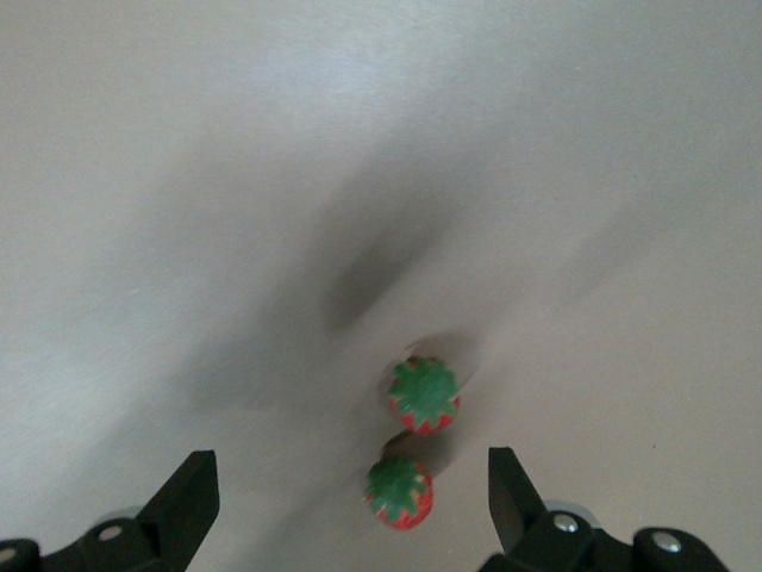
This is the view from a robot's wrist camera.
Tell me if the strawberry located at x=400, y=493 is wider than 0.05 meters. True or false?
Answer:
false
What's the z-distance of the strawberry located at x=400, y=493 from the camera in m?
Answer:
about 0.205 meters
